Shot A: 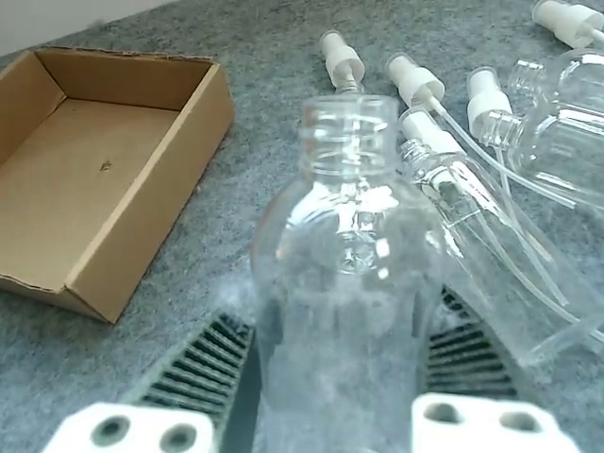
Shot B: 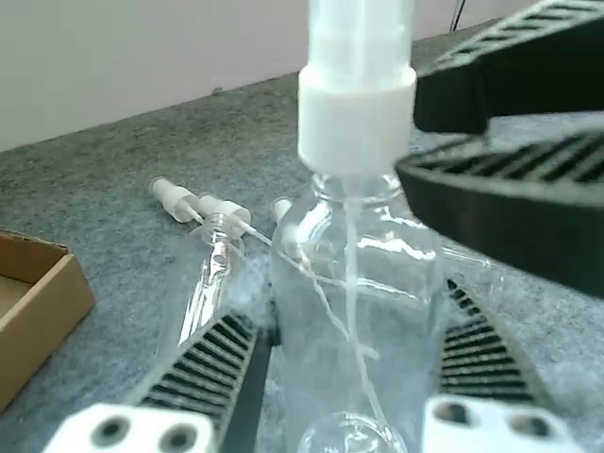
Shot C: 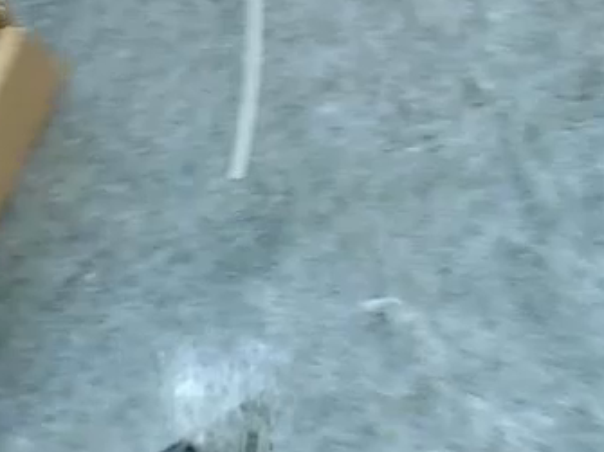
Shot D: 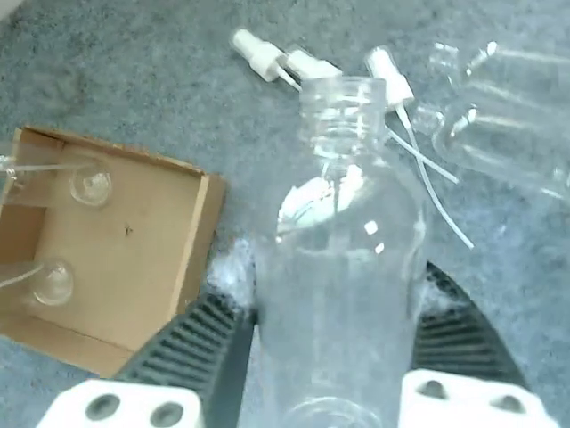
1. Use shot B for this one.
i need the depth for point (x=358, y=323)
9.9 centimetres.
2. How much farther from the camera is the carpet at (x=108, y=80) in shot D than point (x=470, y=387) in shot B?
24.0 centimetres.
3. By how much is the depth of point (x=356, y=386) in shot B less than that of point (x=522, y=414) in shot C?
12.7 centimetres.
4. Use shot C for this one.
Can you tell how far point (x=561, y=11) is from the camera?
24.4 centimetres.
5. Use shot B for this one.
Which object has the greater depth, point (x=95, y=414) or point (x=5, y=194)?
Point (x=5, y=194).
